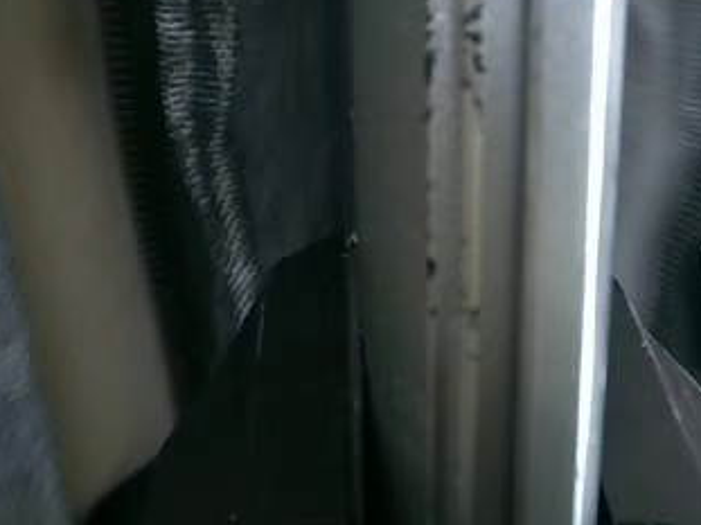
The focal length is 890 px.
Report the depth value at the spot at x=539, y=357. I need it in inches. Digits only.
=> 2.2
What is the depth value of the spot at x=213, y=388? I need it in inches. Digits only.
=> 2.6
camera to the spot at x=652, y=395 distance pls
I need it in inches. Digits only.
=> 2.7
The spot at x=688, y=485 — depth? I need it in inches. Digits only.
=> 2.5
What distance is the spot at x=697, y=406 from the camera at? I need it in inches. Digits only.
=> 2.7
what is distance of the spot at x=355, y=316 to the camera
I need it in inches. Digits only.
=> 2.8
